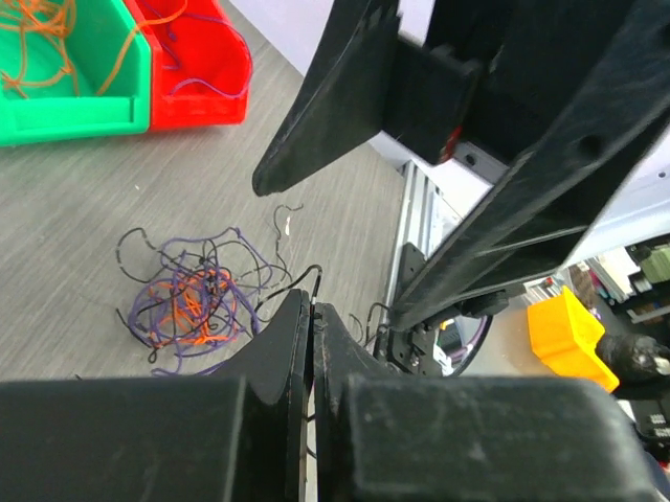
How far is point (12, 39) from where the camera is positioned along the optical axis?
350mm

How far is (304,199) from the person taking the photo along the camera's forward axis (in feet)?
1.749

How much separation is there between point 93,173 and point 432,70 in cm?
28.6

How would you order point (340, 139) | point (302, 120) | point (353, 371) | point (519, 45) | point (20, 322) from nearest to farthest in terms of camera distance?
1. point (353, 371)
2. point (519, 45)
3. point (302, 120)
4. point (340, 139)
5. point (20, 322)

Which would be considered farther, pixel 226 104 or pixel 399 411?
pixel 226 104

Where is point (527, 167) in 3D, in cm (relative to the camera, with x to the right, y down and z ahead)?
(5.9, -2.5, 14.0)

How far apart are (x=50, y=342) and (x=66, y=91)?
0.213 m

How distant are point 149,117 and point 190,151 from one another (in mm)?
71

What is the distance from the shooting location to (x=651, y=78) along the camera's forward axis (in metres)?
0.122

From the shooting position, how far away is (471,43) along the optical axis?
0.615 feet

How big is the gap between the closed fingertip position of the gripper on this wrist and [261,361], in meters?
0.062

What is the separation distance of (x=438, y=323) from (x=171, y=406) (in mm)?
552

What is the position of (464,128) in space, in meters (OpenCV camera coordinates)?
(0.058, -0.055, 0.205)

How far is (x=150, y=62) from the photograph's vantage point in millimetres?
352

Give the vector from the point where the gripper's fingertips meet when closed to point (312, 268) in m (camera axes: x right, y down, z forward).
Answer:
(-0.017, 0.000, 0.340)

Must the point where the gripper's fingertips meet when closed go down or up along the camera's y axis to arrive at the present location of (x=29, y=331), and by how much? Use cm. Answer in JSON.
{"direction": "down", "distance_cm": 3.1}

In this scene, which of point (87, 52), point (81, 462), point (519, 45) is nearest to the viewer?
point (81, 462)

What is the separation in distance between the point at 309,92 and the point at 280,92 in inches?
17.72

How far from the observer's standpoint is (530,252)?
18.2 cm

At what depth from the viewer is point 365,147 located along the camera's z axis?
707mm

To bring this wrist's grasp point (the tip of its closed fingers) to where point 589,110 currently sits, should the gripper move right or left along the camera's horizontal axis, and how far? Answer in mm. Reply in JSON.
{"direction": "right", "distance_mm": 81}

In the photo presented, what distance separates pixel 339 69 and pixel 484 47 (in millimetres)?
60

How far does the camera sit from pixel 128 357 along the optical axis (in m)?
0.310

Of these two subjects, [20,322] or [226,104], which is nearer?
[20,322]

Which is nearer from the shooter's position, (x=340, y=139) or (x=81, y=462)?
(x=81, y=462)

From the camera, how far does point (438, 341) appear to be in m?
0.603

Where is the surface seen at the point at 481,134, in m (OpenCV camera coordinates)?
(0.066, -0.053, 0.206)
